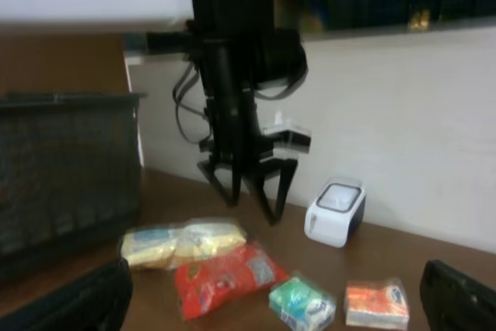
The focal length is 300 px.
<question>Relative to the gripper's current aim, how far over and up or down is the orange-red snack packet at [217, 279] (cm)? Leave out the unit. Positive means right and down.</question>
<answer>-8.2, +24.7</answer>
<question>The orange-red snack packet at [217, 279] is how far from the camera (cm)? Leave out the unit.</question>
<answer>41.4</answer>
